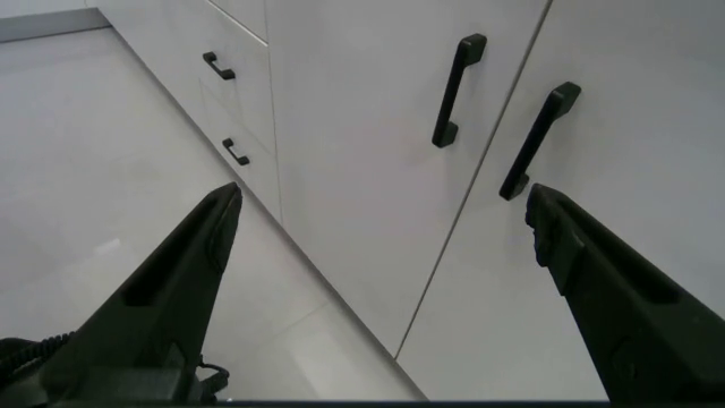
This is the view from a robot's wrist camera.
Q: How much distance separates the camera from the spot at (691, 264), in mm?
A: Roughly 229 millimeters
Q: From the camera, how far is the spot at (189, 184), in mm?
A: Roughly 1078 millimeters
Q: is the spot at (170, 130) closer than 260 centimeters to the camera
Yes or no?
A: Yes
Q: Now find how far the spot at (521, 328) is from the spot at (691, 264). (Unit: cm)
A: Roughly 17.3 centimeters
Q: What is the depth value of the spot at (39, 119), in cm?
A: Roughly 121.7 centimeters
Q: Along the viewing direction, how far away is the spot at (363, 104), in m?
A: Roughly 0.438 meters
